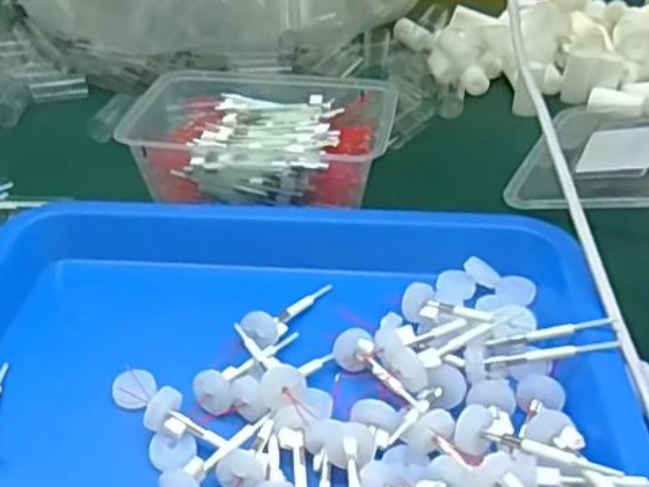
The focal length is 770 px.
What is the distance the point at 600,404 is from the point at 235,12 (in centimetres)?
46.7

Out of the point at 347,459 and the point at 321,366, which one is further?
the point at 321,366

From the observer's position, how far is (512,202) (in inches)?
20.66

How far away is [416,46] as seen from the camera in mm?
752

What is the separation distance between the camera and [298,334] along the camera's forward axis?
1.311 ft

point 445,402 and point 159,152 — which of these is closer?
point 445,402

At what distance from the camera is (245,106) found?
534 mm

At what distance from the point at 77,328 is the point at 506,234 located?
0.255 metres

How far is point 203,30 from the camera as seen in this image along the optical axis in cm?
66.6

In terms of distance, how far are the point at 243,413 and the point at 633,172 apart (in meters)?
0.304

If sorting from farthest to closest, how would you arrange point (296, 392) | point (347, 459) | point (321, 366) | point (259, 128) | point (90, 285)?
point (259, 128) > point (90, 285) > point (321, 366) > point (296, 392) > point (347, 459)

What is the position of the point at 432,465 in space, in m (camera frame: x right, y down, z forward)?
(0.045, 0.092, 0.317)

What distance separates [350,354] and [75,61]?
44.5cm

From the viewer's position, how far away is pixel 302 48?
2.285 feet

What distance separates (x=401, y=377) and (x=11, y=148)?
16.29 inches

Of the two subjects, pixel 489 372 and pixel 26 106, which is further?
pixel 26 106

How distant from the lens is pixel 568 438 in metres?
0.312

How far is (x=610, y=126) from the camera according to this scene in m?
0.582

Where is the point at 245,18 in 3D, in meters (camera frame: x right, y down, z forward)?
(-0.069, -0.194, 0.672)

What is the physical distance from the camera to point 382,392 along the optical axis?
1.143ft

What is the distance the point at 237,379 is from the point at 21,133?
1.245 ft

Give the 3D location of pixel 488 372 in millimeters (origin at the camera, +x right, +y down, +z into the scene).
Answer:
(77, 61, 366)

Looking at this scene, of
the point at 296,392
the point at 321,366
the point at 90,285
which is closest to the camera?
the point at 296,392
